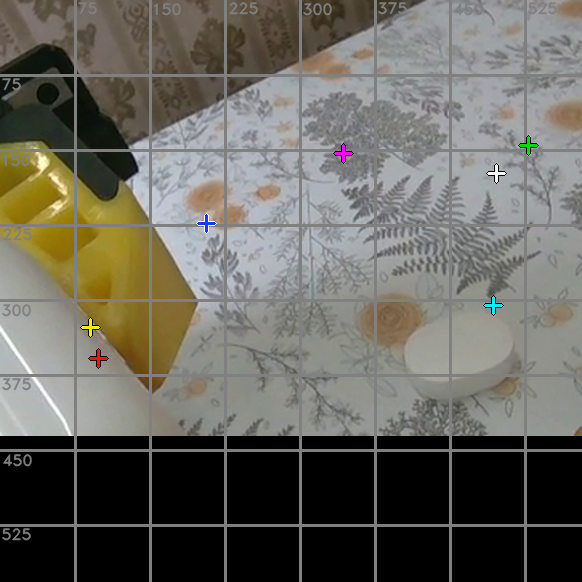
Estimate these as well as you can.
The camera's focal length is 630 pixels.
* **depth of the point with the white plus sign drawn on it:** 47.1 centimetres
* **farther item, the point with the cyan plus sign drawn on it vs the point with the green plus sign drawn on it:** the point with the green plus sign drawn on it
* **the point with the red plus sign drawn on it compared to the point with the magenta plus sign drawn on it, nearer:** the point with the red plus sign drawn on it
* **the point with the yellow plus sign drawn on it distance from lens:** 9.0 centimetres
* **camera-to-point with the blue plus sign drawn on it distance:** 51.8 centimetres
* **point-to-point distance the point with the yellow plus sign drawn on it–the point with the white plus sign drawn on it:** 42.5 centimetres
